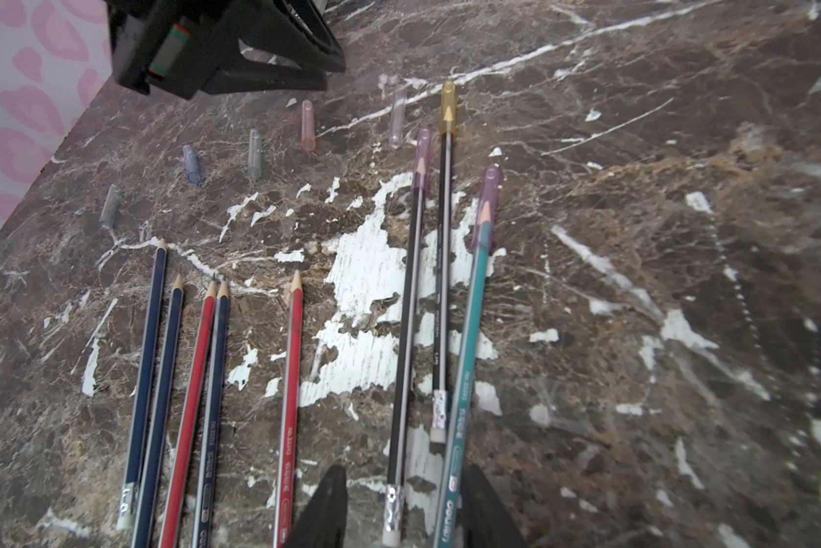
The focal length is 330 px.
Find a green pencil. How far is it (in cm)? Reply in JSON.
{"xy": [483, 236], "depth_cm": 16.0}
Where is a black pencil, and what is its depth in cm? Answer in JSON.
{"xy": [150, 334], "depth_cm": 21.3}
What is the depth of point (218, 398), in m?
0.18
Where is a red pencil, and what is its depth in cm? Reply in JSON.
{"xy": [186, 434], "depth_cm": 17.2}
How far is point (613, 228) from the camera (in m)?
0.15
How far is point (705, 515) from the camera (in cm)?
10.4
